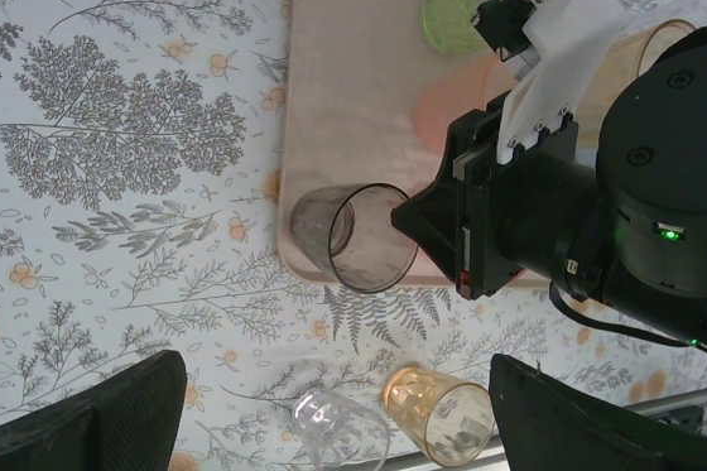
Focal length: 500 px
**Would shoving the floral table cloth near (106, 129) rightward bring it closer to the middle of the picture?**
Yes.

**To put the floral table cloth near (106, 129) dead centre, is aiming the camera a bit more to the left the correct fix?**
Yes.

